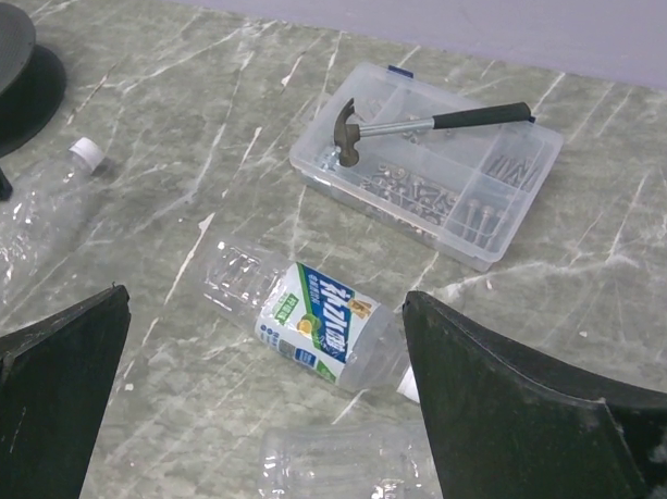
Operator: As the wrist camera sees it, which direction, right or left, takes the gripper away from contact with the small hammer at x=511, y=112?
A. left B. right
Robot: A
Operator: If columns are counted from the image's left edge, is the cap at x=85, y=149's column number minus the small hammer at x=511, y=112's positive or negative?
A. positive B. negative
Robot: B
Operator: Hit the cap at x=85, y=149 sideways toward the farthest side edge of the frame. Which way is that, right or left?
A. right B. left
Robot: A
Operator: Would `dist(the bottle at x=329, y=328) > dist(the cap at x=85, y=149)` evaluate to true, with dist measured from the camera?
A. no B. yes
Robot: A
